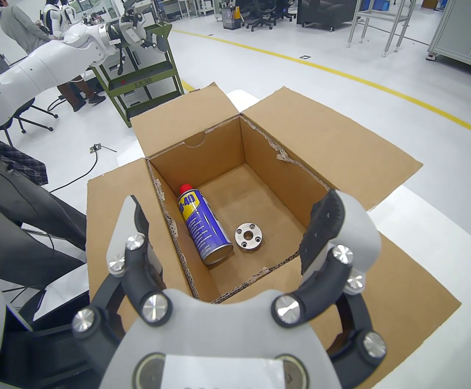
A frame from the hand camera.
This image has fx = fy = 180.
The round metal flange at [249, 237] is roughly 57 millimetres across.
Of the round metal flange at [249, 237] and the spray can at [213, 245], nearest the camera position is the spray can.
